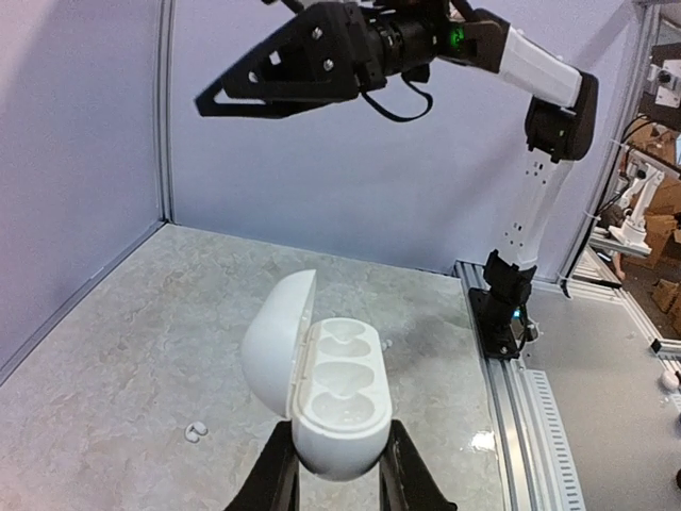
What's the distance to the spot at pixel (291, 192) from the camera position? Tell me briefly. -> 807 mm or so.
Need to know the nearer one: the spot at pixel (344, 496) or the spot at pixel (554, 135). Answer in a sentence. -> The spot at pixel (344, 496) is closest.
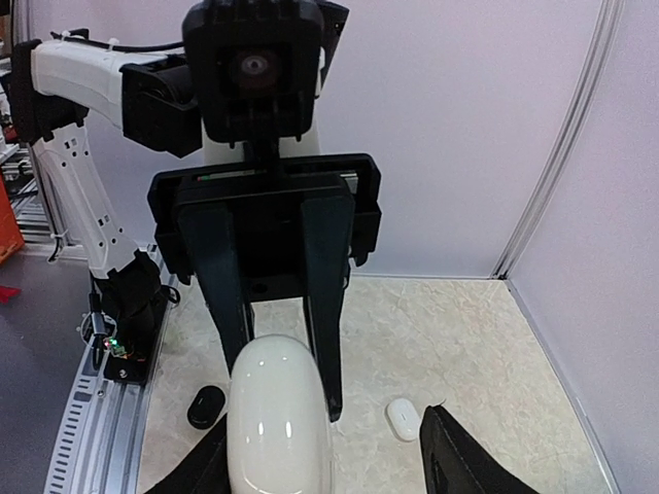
What's the distance to the spot at pixel (568, 79) from the camera position? Tell me briefly. -> 525 mm or so.
Need to know the nearer one: the spot at pixel (79, 170) or the spot at pixel (314, 318). Answer in a sentence. -> The spot at pixel (314, 318) is closest.
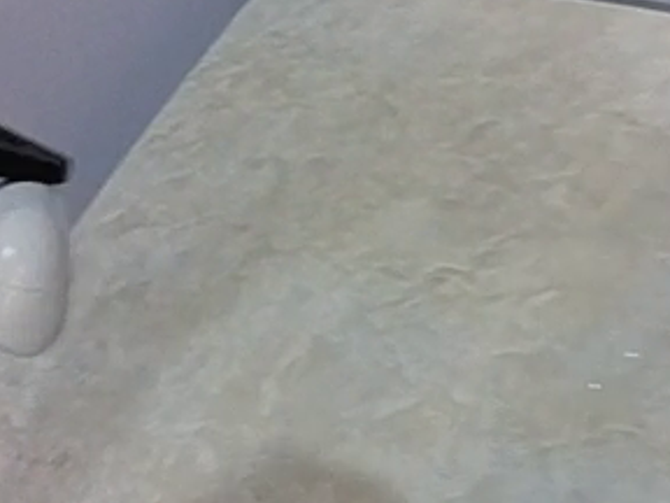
What's the distance to the spot at pixel (345, 12) from the camera position? Tell me briefly. -> 641 mm or so.
Need to know the nearer one: the spot at pixel (66, 3) or the spot at pixel (54, 422). Answer in a sentence. -> The spot at pixel (54, 422) is closest.
